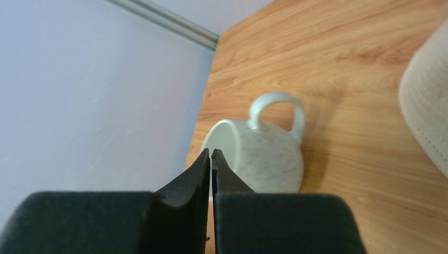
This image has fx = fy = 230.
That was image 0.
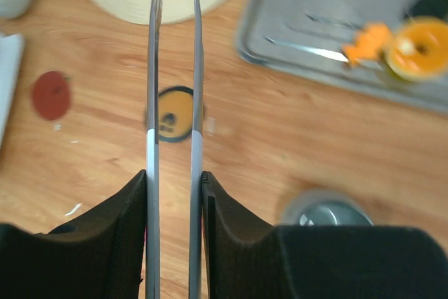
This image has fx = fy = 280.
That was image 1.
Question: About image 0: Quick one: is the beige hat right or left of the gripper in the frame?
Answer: right

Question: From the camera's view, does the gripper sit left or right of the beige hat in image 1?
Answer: right

